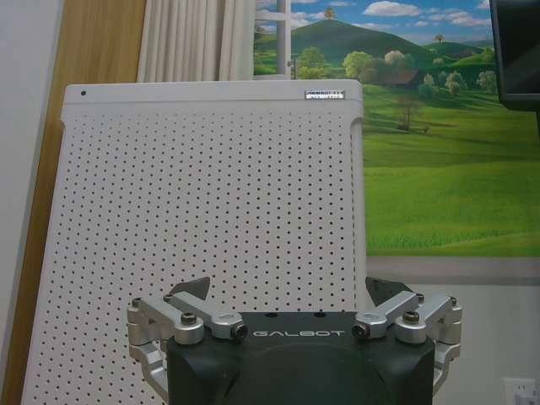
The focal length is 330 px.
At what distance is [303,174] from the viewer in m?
0.558

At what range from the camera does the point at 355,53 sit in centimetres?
116.9

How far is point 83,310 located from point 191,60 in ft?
2.647

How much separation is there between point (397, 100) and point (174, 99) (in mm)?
821

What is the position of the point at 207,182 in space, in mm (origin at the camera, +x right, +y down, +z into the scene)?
(-106, -42, 565)

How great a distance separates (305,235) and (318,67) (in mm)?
840

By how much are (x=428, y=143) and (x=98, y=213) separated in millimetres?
993

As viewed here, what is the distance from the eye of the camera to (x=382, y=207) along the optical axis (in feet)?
3.485

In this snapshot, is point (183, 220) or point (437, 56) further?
point (437, 56)

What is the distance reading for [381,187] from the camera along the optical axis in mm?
1074

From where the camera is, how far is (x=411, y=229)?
1043 mm

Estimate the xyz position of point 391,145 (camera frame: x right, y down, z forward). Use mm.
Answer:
(399, -206, 1097)

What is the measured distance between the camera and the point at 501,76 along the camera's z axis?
0.834 metres

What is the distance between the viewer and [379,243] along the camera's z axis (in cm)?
104.3

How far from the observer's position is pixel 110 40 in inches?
34.81

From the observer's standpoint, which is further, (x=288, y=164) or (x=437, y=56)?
(x=437, y=56)

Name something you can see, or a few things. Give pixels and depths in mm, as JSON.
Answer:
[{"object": "appliance", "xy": [207, 236], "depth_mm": 549}]

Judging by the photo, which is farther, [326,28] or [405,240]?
[326,28]
